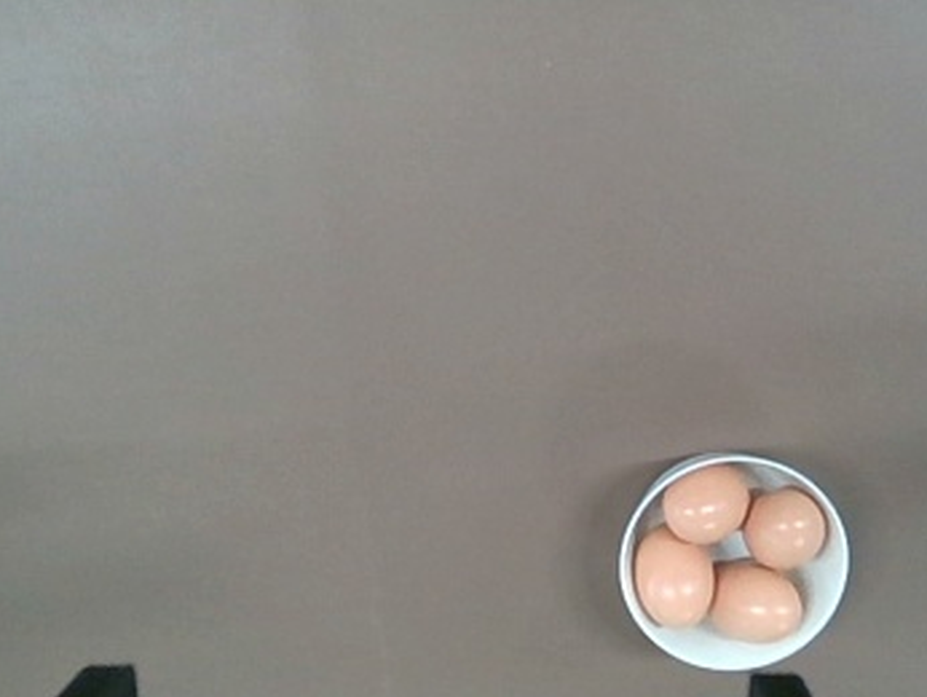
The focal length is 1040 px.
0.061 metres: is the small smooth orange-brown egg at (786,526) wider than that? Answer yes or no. no
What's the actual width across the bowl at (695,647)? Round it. Roughly 0.12 metres.
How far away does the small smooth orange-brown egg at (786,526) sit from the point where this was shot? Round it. Its depth is about 0.53 metres.
